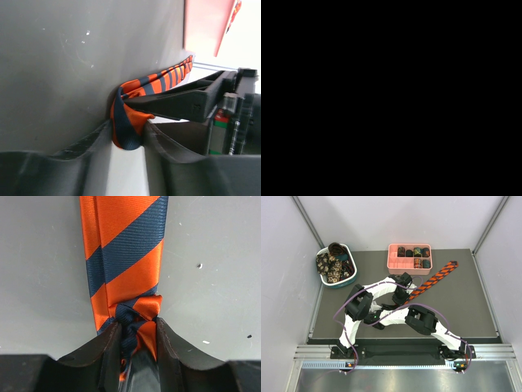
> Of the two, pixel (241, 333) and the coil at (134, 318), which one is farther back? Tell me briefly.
Depth comparison of pixel (241, 333) and the coil at (134, 318): the farther is pixel (241, 333).
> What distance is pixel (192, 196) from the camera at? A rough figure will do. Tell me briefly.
Seen from the camera, pixel (192, 196) lies at a depth of 10 centimetres.
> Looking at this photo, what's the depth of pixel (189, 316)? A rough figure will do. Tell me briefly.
The camera is separated from pixel (189, 316) by 16 centimetres.
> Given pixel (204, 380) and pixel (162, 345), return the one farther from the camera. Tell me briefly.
Measured from the camera, the farther of pixel (204, 380) and pixel (162, 345) is pixel (162, 345).
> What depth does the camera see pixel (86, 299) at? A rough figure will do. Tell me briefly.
The camera sees pixel (86, 299) at a depth of 14 centimetres.
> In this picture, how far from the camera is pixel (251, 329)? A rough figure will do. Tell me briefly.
From the viewpoint of this photo, pixel (251, 329) is 18 centimetres away.
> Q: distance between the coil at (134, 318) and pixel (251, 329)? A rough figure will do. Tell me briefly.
Measured point to point, the coil at (134, 318) and pixel (251, 329) are 12 centimetres apart.
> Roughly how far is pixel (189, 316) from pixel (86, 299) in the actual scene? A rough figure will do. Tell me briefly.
The real-world distance between pixel (189, 316) and pixel (86, 299) is approximately 8 centimetres.
